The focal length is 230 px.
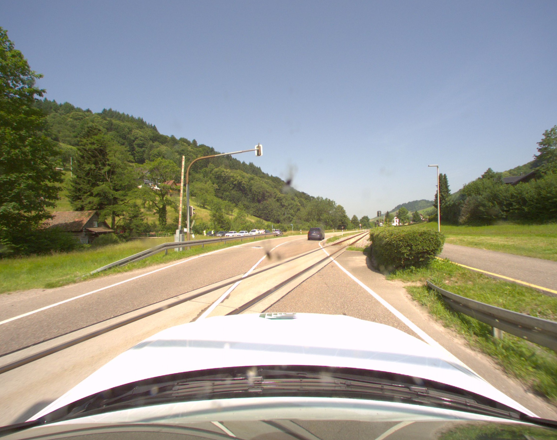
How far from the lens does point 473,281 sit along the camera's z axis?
531 cm

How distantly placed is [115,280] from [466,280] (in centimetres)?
909

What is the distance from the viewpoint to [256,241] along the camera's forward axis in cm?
2261

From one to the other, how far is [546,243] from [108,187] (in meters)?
57.2

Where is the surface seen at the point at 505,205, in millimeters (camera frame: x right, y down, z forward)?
(52721, -3171, 54198)

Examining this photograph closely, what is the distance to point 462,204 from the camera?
6461cm

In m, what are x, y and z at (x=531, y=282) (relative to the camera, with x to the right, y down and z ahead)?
(5.18, 1.27, 4.73)

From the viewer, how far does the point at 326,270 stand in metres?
7.69

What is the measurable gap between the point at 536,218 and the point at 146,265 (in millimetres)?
69252

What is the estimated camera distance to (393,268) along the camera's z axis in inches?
283

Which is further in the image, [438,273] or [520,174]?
[520,174]

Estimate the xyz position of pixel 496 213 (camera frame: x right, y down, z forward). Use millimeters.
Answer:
(52295, -1507, 55760)

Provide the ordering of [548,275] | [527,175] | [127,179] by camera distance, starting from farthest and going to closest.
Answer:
1. [527,175]
2. [127,179]
3. [548,275]

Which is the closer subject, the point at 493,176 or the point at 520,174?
the point at 520,174

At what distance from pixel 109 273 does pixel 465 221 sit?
77376 millimetres

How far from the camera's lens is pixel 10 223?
62.1 ft

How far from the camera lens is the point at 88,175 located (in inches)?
1814

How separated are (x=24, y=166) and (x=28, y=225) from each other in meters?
4.91

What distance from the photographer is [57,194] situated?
22686 millimetres

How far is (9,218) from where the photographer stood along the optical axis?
733 inches

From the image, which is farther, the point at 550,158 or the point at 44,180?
the point at 550,158

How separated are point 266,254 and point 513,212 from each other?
6779cm

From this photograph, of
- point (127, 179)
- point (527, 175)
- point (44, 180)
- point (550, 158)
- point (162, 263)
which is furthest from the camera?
point (527, 175)
